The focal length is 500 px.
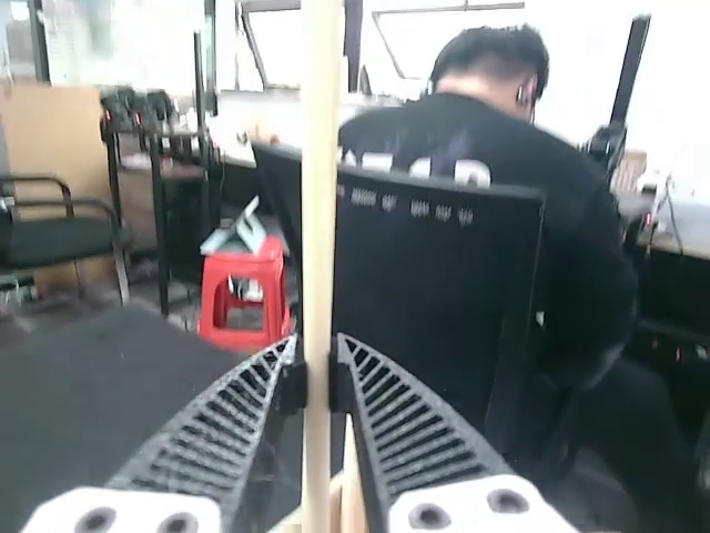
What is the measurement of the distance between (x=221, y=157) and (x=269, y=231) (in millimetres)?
460

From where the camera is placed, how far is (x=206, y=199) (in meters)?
2.182

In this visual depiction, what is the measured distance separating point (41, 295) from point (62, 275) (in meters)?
0.126

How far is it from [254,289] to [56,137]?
1058 millimetres

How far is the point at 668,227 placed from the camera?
4.368 ft

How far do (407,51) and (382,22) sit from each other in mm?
199

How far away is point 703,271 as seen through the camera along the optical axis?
130.9 cm

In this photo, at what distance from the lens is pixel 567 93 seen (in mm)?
1891

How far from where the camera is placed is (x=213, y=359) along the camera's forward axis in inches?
21.88

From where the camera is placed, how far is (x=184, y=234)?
2.304 metres

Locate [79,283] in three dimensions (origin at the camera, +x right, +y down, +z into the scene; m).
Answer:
(-1.266, 0.115, 2.379)

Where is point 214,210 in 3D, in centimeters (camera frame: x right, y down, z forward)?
(-59.6, -21.7, 224.1)

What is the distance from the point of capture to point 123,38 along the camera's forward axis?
2641 millimetres

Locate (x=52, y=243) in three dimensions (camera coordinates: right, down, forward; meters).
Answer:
(-1.041, -0.055, 1.780)

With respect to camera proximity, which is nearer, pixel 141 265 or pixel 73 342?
pixel 73 342

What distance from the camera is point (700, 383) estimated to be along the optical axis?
1.373m

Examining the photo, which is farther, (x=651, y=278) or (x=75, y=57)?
(x=75, y=57)

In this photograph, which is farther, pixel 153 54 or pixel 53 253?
pixel 153 54

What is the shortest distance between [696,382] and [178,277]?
2046 mm

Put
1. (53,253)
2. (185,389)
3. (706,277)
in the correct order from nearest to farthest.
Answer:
(185,389) → (706,277) → (53,253)

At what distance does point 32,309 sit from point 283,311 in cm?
110.7

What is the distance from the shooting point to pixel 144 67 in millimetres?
2745

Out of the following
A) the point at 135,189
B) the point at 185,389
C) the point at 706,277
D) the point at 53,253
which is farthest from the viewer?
the point at 135,189
